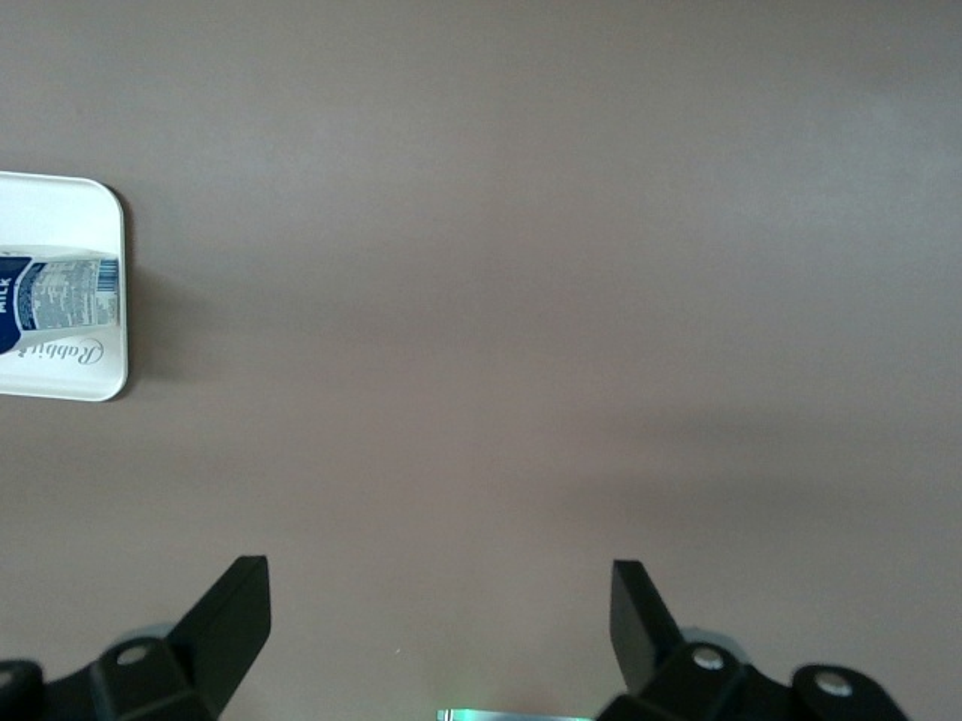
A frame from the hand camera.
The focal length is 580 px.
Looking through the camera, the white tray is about 22.1 inches away.
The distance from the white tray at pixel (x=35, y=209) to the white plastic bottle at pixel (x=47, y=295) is 5.0 inches.
